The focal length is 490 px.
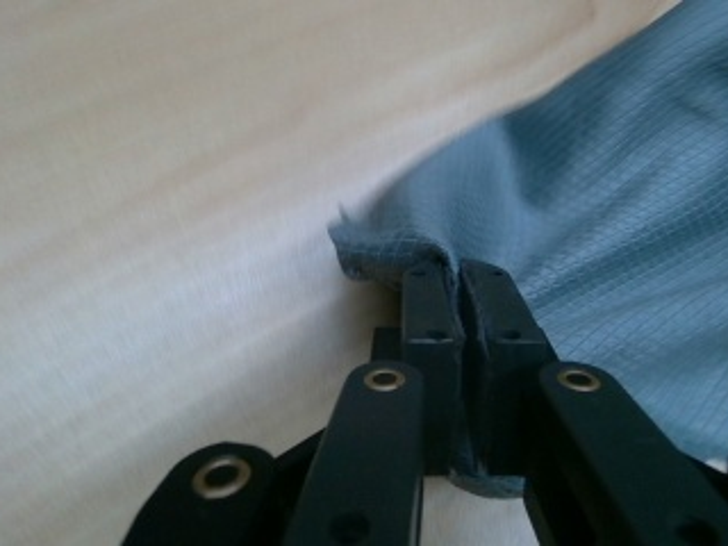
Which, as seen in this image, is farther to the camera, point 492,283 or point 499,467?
point 492,283

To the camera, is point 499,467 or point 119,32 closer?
point 499,467

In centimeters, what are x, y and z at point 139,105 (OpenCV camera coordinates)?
(-7.6, -5.7, 17.3)

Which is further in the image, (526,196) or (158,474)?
(526,196)

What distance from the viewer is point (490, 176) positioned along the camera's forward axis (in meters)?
0.165

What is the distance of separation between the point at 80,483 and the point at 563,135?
17.5 cm

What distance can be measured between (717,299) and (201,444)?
16.2 cm

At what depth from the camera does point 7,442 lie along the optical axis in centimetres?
12.8

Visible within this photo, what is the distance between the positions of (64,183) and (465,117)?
13.5cm

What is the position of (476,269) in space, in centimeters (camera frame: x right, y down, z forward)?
(2.6, -0.1, 11.3)

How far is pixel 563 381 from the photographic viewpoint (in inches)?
2.80

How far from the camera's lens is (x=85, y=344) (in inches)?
5.48

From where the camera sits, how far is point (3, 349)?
13.8 centimetres

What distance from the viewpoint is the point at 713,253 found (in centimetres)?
16.2

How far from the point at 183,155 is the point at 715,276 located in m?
0.183

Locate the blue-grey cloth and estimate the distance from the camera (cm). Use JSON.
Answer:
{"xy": [649, 194], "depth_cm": 15.9}

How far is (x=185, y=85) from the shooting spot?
0.178 m

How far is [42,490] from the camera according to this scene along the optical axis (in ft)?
0.407
